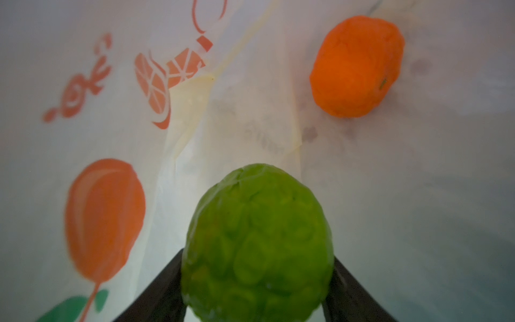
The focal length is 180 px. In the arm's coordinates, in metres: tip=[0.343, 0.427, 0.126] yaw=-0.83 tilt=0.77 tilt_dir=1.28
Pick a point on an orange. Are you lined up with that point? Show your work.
Orange: at (358, 66)
Where the gripper would land if it went straight down: (253, 259)
Gap right in the picture ≈ 0.060 m
Gap up in the picture ≈ 0.113 m
Picture right, in the arm's axes = (cos(yaw), sin(yaw)) = (cos(-0.83), sin(-0.83)) = (0.675, -0.738)
Picture up, in the arm's axes = (-sin(yaw), cos(yaw)) = (0.738, 0.675)
Move = gap right * picture right + gap up * picture up = 0.060 * (0.675, -0.738) + 0.113 * (0.738, 0.675) = (0.124, 0.032) m
Target = tip + move = (0.343, 0.427) + (0.124, 0.032) = (0.467, 0.459) m
Length of the move = sqrt(0.124^2 + 0.032^2) = 0.128 m
Lined up (within 0.02 m)? 0.128 >= 0.02, so no
